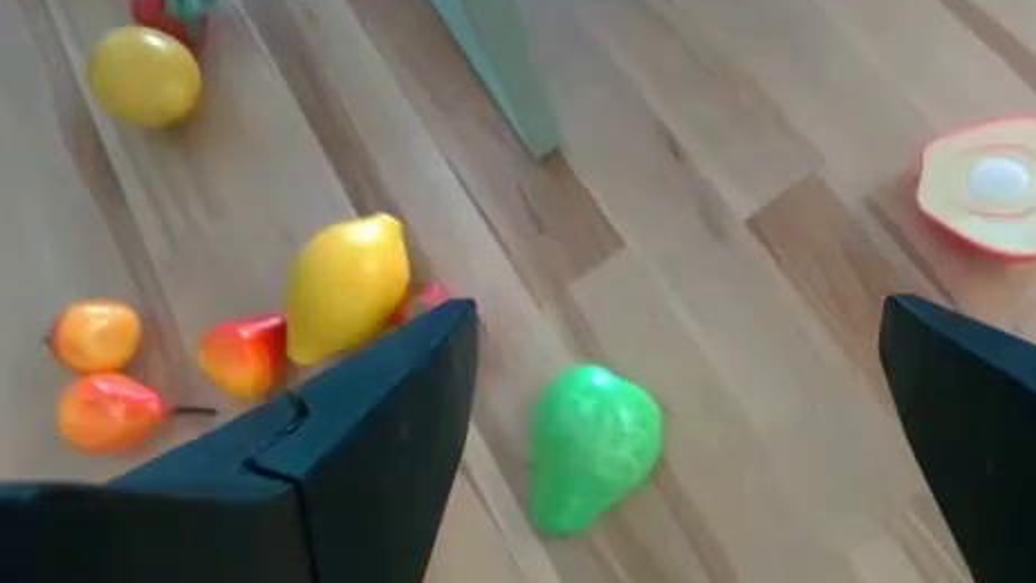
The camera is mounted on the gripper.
- Which way, right or left, should the view swing so the shot moves off the green fruit at (593, 445) and onto the halved fruit at (1001, 187)?
- right
- Which direction, left or right, is a sideways-moving arm going if it passes over the green fruit at (593, 445) before the halved fruit at (1001, 187)?
- right
